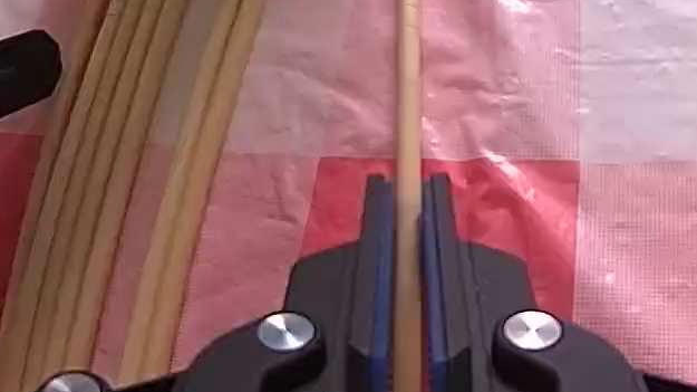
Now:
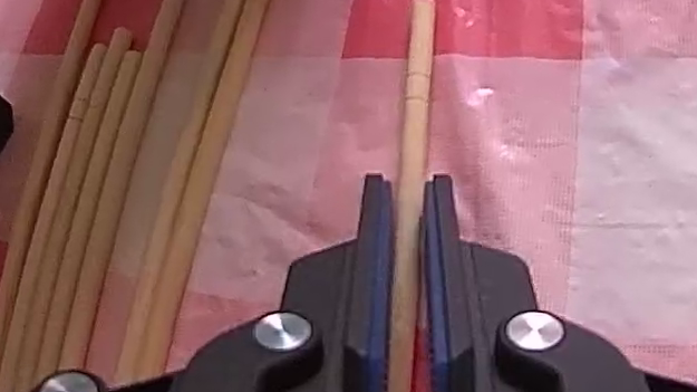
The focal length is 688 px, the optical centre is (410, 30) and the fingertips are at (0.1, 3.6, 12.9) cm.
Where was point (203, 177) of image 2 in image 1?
[237, 54]
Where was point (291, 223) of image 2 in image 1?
[322, 82]
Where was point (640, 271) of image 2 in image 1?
[644, 99]
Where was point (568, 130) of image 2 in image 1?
out of view
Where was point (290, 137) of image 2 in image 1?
[319, 11]
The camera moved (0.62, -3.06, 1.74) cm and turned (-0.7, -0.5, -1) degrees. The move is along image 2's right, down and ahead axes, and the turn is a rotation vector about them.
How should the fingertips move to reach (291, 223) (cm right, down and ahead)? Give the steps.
In image 1: (322, 82)
Lens distortion: small
Without the rotation = (322, 82) rotated by (0.7, 0.5, 1) degrees = (327, 72)
Shift in y = 72 - 223 = -151 px
Pixels from centre = 72 - 30 = 42 px
Depth = (focal length × move down - pixels from centre × move ahead) / shift = (688 × (-3.06) - 42 × 1.74) / (-151) = (-2105.28 - 73.08) / (-151) = -2178.36 / (-151) = 14.4 cm
Right of the camera ≈ -2.6 cm
Down from the camera ≈ 4.2 cm
Offset = (right, down, depth) - fingertips = (-2.6, 4.2, 14.4) - (0.1, 3.6, 12.9) = (-2.7, 0.6, 1.5) cm
Between the fingers? maybe
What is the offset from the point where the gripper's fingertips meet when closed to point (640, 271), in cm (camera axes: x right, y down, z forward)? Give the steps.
In image 1: (644, 99)
Lens distortion: too large to triangulate
Depth ≈ 11.4 cm
Right of the camera ≈ 4.2 cm
Down from the camera ≈ 4.4 cm
Offset = (right, down, depth) - fingertips = (4.2, 4.4, 11.4) - (0.1, 3.6, 12.9) = (4.1, 0.8, -1.5) cm
Between the fingers? maybe
